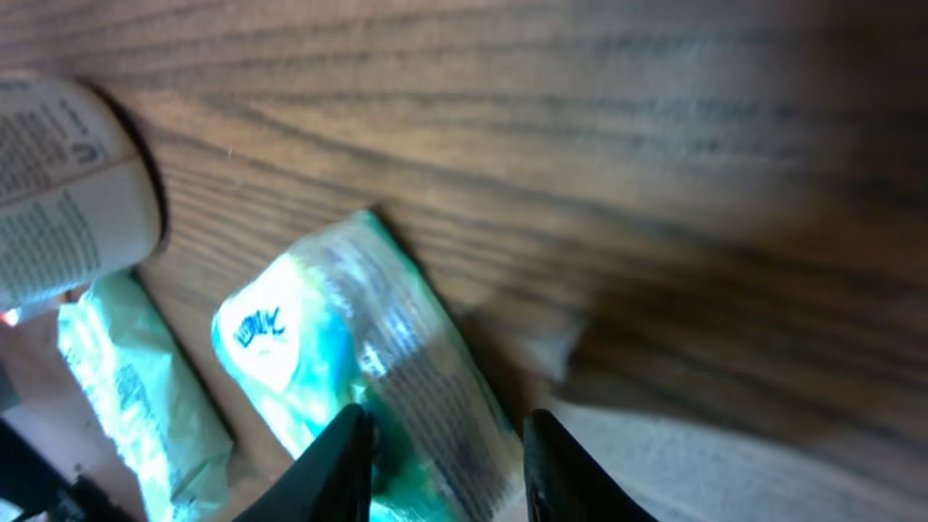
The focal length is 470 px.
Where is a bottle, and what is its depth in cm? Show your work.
Location: (79, 196)
Edge pixels: (80, 86), (80, 283)
Size in the image = 283 - 86 = 197 px
True size ≈ 6.2 cm
Depth = focal length × true size / size in the image = 470 × 6.2 / 197 = 14.8 cm
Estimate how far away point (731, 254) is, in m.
0.07
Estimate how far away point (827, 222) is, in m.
0.07
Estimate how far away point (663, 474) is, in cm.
9.6
